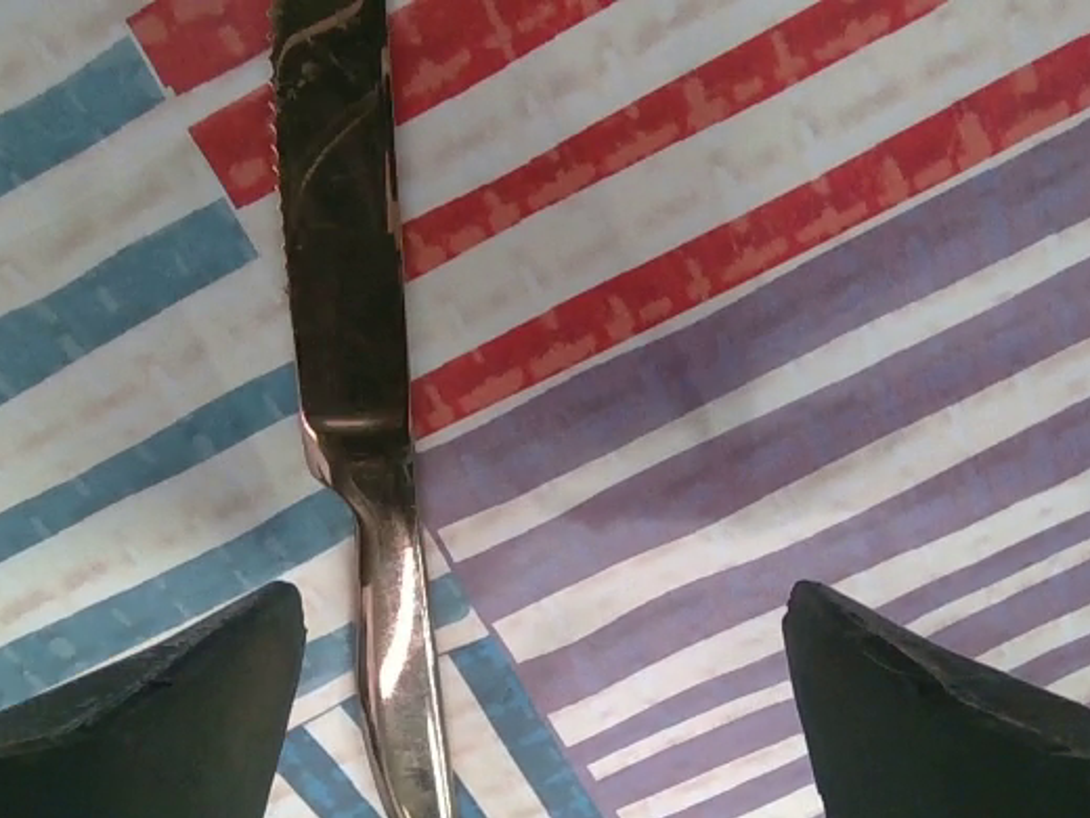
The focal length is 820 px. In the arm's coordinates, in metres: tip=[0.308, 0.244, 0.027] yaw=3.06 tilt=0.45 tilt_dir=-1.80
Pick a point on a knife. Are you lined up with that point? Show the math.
Knife: at (328, 53)
Where the gripper would land: (535, 554)
Gap right in the image: about -0.031 m
Gap up in the image: about 0.088 m
Image right, in the arm's axes = (cos(yaw), sin(yaw)) = (cos(3.06), sin(3.06)) = (-0.997, 0.082)
Image up, in the arm's axes = (-sin(yaw), cos(yaw)) = (-0.082, -0.997)
Move = gap right * image right + gap up * image up = -0.031 * (-0.997, 0.082) + 0.088 * (-0.082, -0.997) = (0.024, -0.090) m
Goal = tip + move = (0.308, 0.244) + (0.024, -0.090) = (0.332, 0.154) m
Length of the move = sqrt(0.024^2 + (-0.090)^2) = 0.093 m
Lined up (within 0.02 m)? 0.093 >= 0.02, so no
